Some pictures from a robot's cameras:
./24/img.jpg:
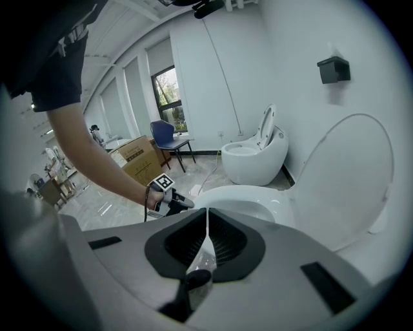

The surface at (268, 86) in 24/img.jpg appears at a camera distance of 43 inches.
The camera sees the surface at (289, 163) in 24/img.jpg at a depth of 40 inches.
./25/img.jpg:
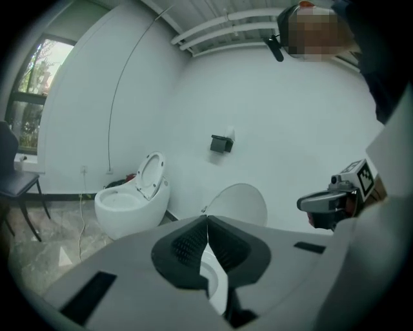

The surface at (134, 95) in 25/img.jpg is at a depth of 36 inches.
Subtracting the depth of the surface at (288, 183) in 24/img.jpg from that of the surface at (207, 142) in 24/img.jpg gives 35 inches.
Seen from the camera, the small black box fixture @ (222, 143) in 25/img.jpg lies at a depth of 31 inches.
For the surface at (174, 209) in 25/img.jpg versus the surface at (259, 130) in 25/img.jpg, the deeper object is the surface at (174, 209) in 25/img.jpg.
